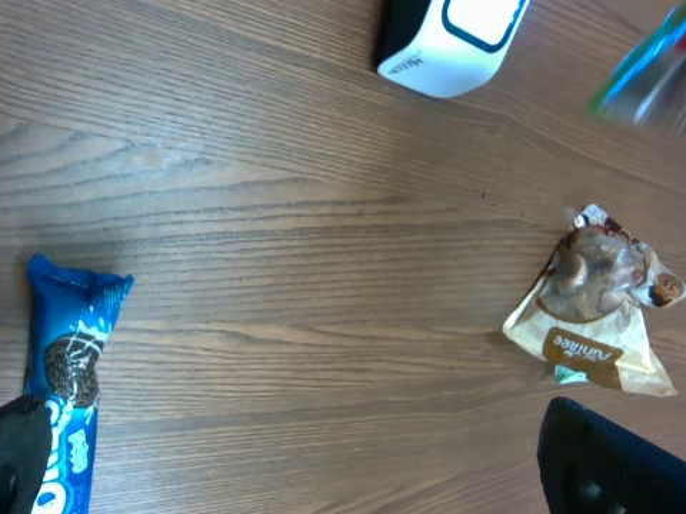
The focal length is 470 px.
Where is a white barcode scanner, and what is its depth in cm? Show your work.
Position in the image: (446, 36)
Edges: (378, 48), (508, 48)
Span in pixels = 508 - 378 = 130 px
Actual span ≈ 10.1 cm
Distance from the camera = focal length × actual span / span in pixels = 470 × 10.1 / 130 = 36.5 cm
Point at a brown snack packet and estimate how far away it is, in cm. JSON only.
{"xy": [576, 321], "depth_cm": 48.5}
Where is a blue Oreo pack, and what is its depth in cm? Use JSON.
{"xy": [77, 294], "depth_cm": 27.2}
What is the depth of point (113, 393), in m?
0.32
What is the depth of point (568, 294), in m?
0.50
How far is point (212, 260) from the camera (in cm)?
34.1
